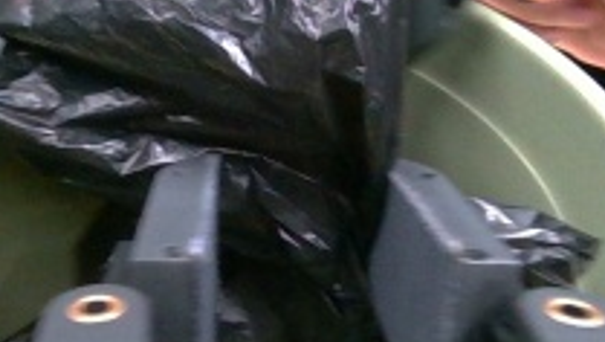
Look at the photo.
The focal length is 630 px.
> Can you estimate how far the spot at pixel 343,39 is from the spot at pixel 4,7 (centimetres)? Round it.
Approximately 6 cm.
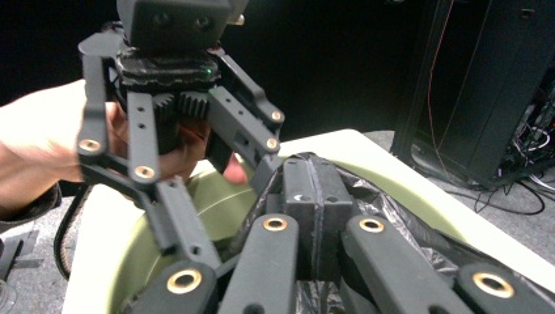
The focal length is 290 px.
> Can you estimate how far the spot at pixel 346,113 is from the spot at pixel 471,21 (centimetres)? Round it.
Approximately 68 cm.
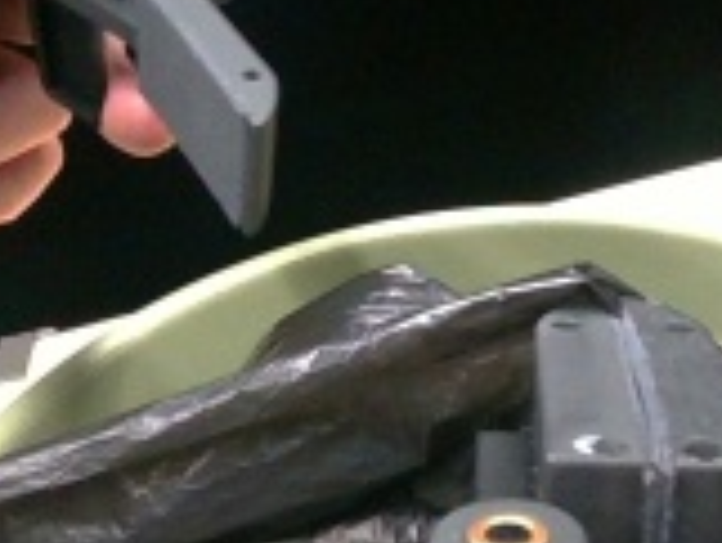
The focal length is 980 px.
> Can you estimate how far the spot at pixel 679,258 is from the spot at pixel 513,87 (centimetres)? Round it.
Approximately 111 cm.
